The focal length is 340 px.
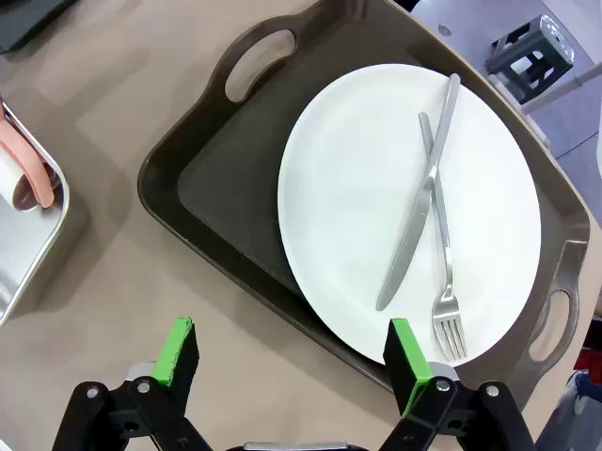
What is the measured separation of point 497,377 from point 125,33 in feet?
1.552

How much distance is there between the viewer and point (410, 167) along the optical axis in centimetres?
25.9

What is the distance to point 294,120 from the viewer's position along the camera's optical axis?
25.9 cm

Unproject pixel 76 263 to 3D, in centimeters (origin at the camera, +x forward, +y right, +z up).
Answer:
(21.3, -16.7, -2.4)

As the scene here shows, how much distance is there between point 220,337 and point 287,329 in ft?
0.160

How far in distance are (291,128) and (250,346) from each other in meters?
0.167

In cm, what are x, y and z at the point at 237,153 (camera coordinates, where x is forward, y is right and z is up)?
(24.6, -4.8, 5.8)

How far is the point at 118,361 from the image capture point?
212mm

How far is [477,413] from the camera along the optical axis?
0.300 ft

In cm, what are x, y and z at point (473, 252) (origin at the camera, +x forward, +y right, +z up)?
(26.4, 14.5, -1.7)

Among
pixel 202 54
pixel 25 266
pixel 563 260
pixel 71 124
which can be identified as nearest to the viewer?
pixel 25 266

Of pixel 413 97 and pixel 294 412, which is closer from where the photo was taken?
pixel 294 412

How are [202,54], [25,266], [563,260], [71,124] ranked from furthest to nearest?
1. [563,260]
2. [202,54]
3. [71,124]
4. [25,266]

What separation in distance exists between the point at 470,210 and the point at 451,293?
7.3 centimetres

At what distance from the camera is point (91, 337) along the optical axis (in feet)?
0.686

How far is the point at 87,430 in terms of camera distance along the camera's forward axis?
2.84 inches

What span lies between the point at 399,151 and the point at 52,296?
294 millimetres

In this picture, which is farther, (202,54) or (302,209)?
(202,54)

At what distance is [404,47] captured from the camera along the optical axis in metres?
0.292

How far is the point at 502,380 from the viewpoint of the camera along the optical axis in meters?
0.271

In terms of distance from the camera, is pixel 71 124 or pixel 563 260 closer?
pixel 71 124

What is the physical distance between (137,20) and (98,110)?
0.098 meters

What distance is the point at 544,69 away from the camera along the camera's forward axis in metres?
1.204
